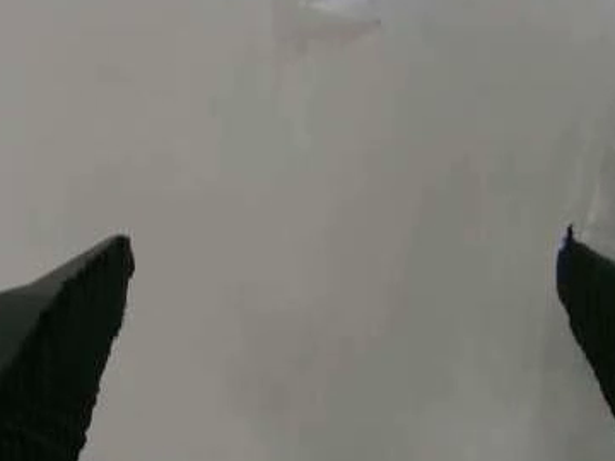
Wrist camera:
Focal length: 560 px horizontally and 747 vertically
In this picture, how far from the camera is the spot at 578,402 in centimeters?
43.3 cm
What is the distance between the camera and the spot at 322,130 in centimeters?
39.4 cm
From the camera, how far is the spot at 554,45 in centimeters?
36.9 cm
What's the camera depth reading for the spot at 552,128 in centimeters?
38.2 cm
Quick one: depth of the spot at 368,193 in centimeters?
40.4 cm
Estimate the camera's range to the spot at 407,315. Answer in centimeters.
42.6 cm
